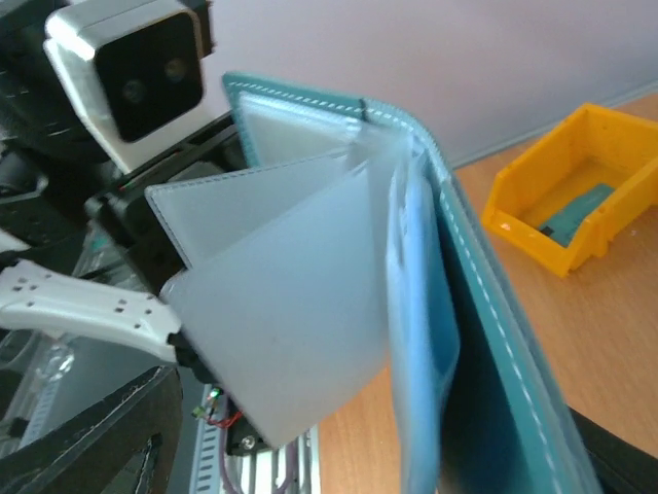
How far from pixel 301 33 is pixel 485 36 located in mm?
247

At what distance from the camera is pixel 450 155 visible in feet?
2.217

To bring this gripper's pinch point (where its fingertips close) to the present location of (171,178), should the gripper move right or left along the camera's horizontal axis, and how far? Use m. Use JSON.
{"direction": "left", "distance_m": 0.064}

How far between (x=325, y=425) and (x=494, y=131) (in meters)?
0.507

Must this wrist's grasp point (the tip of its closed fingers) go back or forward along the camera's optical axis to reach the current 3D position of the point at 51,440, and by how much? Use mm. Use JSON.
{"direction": "back", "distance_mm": 36}

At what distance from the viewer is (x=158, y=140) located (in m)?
0.178

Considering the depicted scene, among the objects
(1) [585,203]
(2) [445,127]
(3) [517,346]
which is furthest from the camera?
(2) [445,127]

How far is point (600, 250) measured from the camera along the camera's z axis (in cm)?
42.2

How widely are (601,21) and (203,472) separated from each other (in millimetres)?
771

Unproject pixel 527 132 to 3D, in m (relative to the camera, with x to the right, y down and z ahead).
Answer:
(0.315, -0.174, 0.626)

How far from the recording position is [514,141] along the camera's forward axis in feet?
2.048

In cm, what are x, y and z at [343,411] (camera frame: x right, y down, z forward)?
(2.0, 19.0, 45.9)

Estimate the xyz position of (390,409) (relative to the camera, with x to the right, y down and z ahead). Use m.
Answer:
(0.069, 0.179, 0.436)

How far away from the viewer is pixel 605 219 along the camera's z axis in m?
0.384

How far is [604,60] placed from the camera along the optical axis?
569 millimetres

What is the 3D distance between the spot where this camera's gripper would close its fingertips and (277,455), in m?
0.424

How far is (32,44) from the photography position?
185 millimetres

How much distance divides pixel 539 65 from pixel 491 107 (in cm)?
8.1

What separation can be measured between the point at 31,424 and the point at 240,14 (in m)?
0.738

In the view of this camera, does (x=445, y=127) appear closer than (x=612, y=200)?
No

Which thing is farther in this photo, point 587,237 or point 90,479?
point 587,237

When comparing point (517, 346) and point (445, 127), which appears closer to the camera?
point (517, 346)

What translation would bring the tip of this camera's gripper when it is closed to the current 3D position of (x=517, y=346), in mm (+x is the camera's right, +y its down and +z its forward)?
(28, -18, -34)

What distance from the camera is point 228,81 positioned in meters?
0.130

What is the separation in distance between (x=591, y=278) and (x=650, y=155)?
5.93 inches

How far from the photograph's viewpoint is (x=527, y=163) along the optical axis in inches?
18.37

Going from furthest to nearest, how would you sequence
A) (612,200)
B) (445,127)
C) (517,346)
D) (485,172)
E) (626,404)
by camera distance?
(445,127)
(485,172)
(612,200)
(626,404)
(517,346)
